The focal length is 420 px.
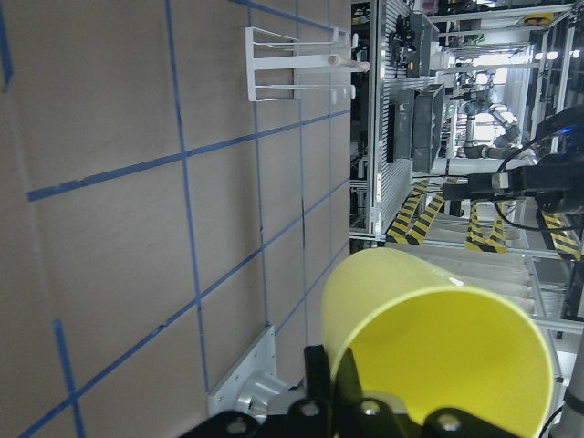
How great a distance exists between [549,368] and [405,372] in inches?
2.63

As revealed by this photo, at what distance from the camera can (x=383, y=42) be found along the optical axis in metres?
1.911

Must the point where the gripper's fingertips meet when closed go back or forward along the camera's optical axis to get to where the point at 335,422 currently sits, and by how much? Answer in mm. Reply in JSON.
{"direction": "back", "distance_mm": 33}

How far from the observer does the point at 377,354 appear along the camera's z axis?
0.668ft

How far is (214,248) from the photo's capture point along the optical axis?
74.4 cm

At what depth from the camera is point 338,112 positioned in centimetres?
136.9

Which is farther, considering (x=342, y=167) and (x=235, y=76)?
(x=342, y=167)

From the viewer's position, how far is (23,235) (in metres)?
0.415

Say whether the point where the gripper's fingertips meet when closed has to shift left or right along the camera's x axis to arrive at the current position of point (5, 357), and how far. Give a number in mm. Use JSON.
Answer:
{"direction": "left", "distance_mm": 292}

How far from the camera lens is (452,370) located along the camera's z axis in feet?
0.598

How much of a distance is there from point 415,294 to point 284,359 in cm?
103.3

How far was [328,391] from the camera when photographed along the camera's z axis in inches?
4.98

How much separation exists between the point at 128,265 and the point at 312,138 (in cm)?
72.1

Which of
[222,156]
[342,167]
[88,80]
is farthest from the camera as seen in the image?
[342,167]

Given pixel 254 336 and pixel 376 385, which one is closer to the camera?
pixel 376 385

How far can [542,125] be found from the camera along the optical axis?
0.550m

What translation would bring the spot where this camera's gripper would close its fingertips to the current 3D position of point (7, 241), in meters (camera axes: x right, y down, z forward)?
(-0.285, -0.038, 0.241)

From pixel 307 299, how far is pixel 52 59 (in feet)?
3.079

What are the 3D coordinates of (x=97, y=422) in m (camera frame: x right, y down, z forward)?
(-0.245, 0.250, 0.523)

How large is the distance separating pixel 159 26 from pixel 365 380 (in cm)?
54.8

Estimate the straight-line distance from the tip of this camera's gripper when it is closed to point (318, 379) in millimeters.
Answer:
29

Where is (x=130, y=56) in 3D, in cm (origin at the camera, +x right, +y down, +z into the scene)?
(-20.5, -20.5, 52.6)

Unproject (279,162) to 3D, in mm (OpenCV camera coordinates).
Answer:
(-34, -132, 967)

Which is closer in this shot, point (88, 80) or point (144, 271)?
point (88, 80)

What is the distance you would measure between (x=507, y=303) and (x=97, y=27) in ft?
1.666

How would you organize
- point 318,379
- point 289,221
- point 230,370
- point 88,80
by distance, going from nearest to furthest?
point 318,379, point 88,80, point 230,370, point 289,221

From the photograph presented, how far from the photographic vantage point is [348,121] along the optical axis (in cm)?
146.3
